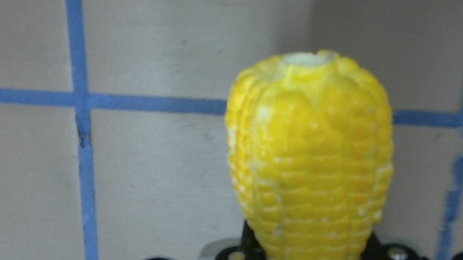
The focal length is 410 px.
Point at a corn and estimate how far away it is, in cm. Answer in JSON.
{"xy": [310, 116], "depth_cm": 11.8}
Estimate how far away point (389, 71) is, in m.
0.250
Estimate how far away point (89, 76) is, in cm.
26.5
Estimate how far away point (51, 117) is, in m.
0.275
